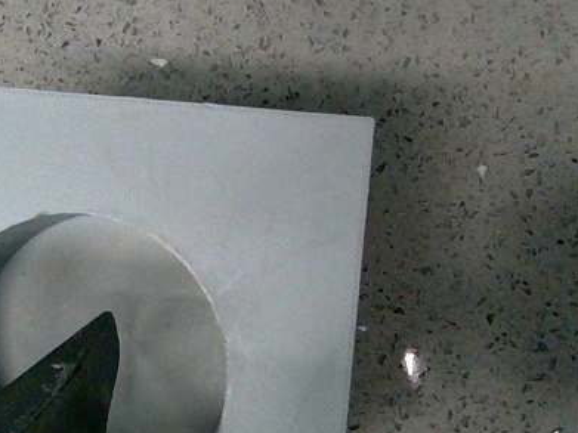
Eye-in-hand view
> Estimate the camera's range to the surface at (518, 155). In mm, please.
164
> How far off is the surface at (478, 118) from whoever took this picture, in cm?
16.4
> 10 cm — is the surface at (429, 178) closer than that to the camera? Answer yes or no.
no
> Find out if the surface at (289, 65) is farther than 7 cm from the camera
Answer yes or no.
yes
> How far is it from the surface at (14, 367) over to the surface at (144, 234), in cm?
3.8
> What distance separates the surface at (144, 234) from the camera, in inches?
4.1
